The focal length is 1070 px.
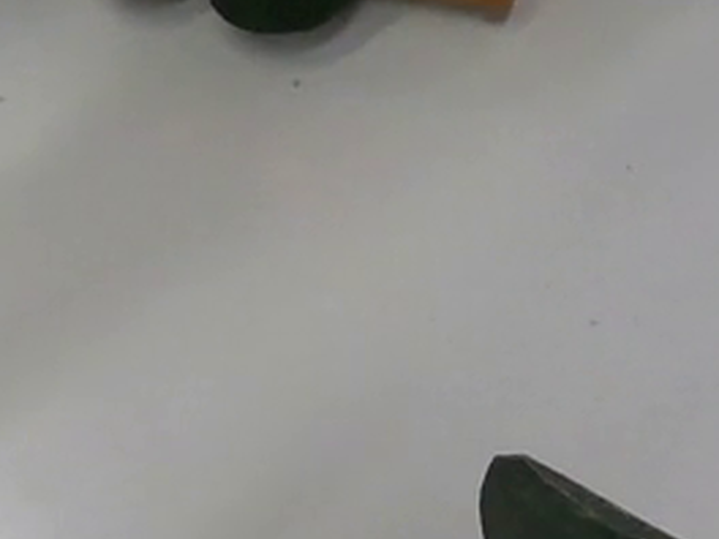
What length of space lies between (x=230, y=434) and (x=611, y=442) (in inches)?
5.63

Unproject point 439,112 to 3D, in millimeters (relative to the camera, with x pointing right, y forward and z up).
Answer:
(35, 500, 70)

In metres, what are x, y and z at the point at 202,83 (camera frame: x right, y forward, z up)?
(-0.076, 0.513, 0.089)

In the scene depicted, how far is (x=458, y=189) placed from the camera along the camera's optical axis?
477 millimetres

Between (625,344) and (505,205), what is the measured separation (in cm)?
7.9

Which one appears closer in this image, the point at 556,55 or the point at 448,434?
the point at 448,434

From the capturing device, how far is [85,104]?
1.665 ft

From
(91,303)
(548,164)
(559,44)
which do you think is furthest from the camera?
(559,44)

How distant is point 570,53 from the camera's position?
0.520 m

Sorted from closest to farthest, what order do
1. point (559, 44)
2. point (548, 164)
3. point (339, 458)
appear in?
point (339, 458), point (548, 164), point (559, 44)

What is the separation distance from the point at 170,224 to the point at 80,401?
9.2 centimetres

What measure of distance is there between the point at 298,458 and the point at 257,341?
0.179ft

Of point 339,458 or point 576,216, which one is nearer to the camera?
point 339,458

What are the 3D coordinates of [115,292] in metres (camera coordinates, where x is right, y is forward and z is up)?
(-0.104, 0.449, -0.010)

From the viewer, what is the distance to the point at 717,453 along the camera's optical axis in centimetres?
41.1

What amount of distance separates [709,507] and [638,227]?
123 mm

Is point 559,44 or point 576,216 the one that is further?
point 559,44

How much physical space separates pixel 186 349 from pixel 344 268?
75 millimetres

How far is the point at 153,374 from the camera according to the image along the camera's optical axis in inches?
16.82

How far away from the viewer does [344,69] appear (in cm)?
51.6

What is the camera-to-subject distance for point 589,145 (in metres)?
0.489

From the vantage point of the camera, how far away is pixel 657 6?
1.753 feet

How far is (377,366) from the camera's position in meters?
0.430
